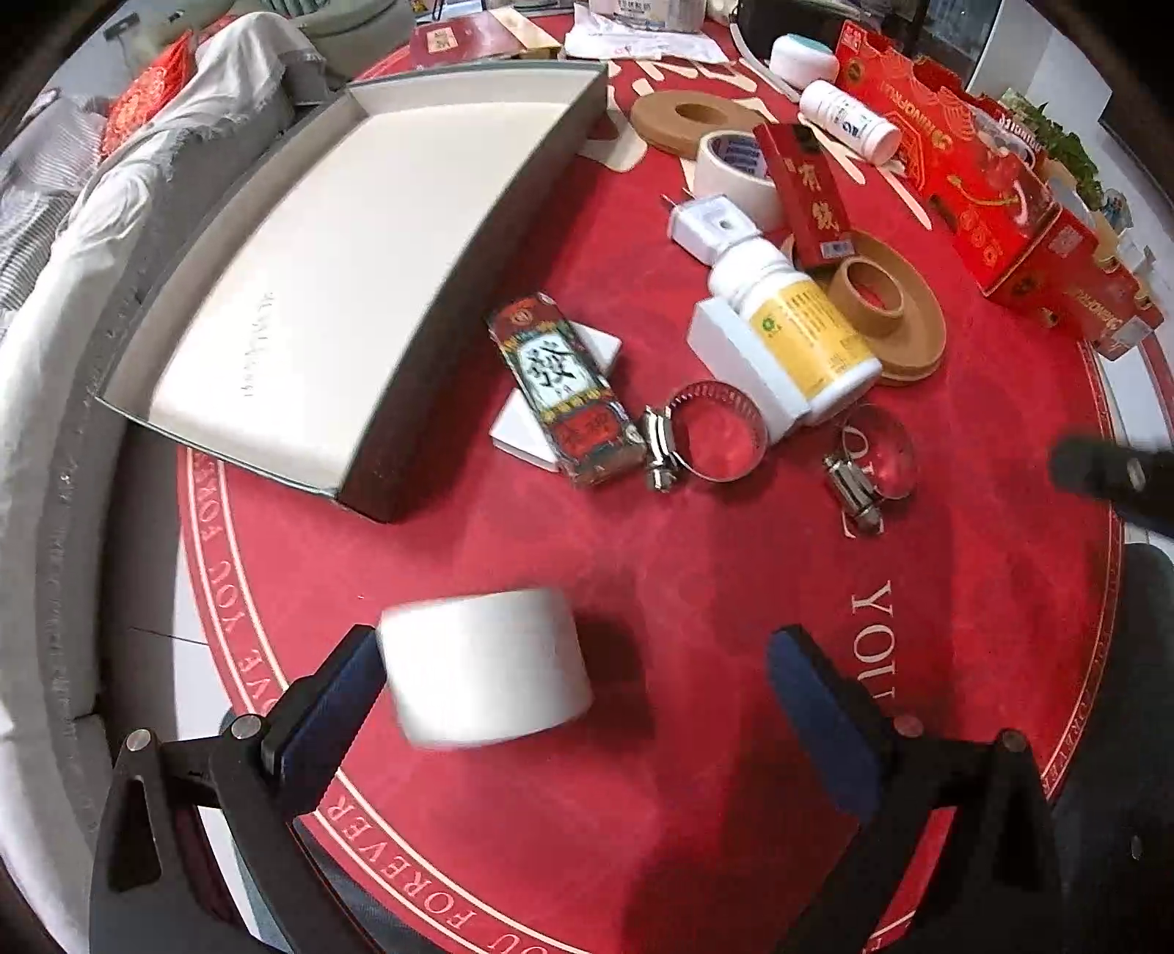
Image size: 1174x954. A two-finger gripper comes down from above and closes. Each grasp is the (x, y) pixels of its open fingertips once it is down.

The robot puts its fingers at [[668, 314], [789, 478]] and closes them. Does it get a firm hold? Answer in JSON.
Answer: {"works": true}

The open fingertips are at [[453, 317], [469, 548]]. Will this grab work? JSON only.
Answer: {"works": false, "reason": "misses"}

